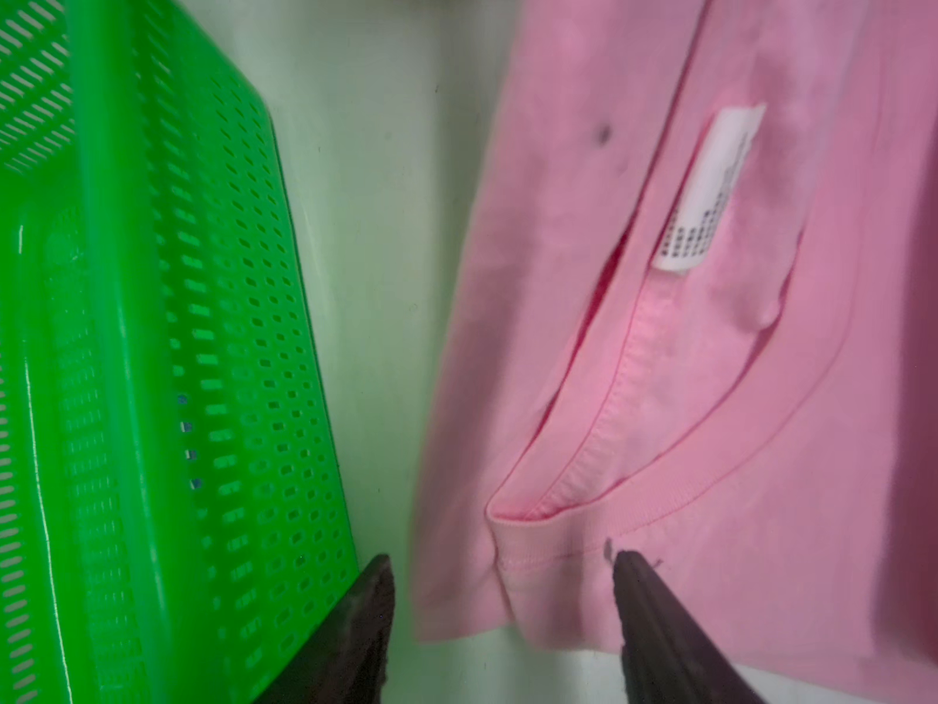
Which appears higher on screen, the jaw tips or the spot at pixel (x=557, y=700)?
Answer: In the camera image, the jaw tips appear higher than the spot at pixel (x=557, y=700).
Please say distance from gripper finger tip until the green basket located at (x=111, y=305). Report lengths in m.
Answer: 0.107 m, roughly.
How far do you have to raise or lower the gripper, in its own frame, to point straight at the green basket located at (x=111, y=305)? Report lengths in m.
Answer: Move the gripper 0.056 m up.
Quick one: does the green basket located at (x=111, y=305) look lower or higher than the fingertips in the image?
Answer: In the image, the green basket located at (x=111, y=305) appears higher than the fingertips.
